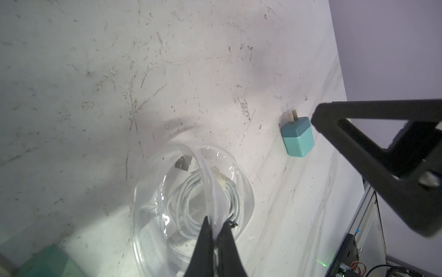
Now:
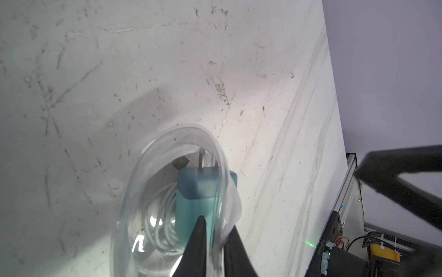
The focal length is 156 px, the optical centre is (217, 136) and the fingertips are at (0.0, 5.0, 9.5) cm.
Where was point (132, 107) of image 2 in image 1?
[182, 116]
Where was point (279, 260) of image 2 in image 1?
[290, 269]
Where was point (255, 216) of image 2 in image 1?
[268, 220]
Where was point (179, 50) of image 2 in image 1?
[215, 76]
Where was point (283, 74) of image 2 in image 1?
[297, 97]
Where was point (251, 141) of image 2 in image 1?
[267, 152]
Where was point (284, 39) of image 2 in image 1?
[298, 67]
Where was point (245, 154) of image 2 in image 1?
[262, 162]
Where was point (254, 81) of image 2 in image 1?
[271, 101]
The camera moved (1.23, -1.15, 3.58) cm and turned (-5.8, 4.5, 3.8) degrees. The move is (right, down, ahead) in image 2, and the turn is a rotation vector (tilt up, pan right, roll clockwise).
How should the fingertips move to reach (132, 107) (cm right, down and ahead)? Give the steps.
In image 1: (182, 116)
Lens distortion: small
Corrected for the turn = (182, 116) rotated by (5.8, -4.5, -3.8) degrees = (166, 102)
Shift in x = 166 − 132 = 34 px
Pixels from centre = 166 − 217 = -51 px
Depth = (focal length × move right − pixels from centre × move ahead) / shift = (156 × 1.23 − (-51) × 3.58) / 34 = (191.88 − (-182.58)) / 34 = 374.46 / 34 = 11.0 cm
Right of the camera = (x − centre x) × depth / focal length = (132 − 217) × 11.0 / 156 = -6.0 cm
Down from the camera = (y − centre y) × depth / focal length = (107 − 136) × 11.0 / 156 = -2.0 cm
Offset = (right, down, depth) − fingertips = (-6.0, -2.0, 11.0) − (0.0, 5.0, 9.5) = (-6.0, -7.0, 1.5) cm
Would closing now pinch that exact spot? no
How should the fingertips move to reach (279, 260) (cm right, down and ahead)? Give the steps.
In image 1: (290, 269)
Lens distortion: small
Corrected for the turn = (290, 269) rotated by (5.8, -4.5, -3.8) degrees = (278, 236)
Shift in y = 236 − 260 = -24 px
Pixels from centre = 236 − 136 = 100 px
Depth = (focal length × move down − pixels from centre × move ahead) / shift = (156 × (-1.15) − 100 × 3.58) / (-24) = (-179.4 − 358) / (-24) = -537.4 / (-24) = 22.4 cm
Right of the camera ≈ 8.9 cm
Down from the camera ≈ 16.7 cm
Offset = (right, down, depth) − fingertips = (8.9, 16.7, 22.4) − (0.0, 5.0, 9.5) = (8.9, 11.7, 12.9) cm
Would closing now pinch that exact spot? no
